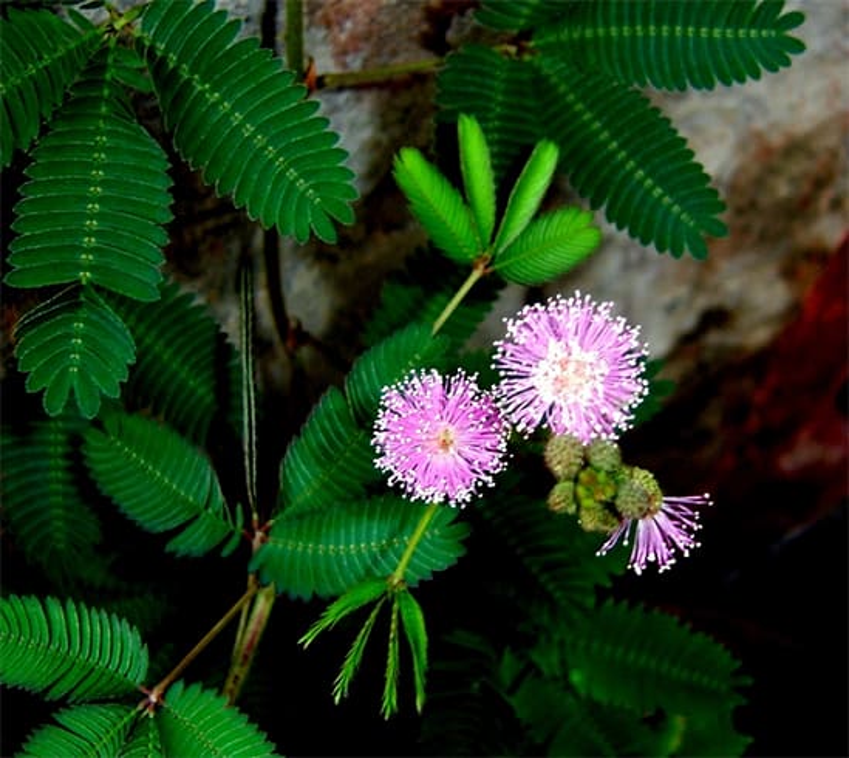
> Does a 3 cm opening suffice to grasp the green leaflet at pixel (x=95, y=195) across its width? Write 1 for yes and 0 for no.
1
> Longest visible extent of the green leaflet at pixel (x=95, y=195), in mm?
31 mm
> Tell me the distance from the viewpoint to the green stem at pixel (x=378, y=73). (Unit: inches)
11 in
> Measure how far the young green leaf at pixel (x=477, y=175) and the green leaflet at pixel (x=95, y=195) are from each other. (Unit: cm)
5 cm
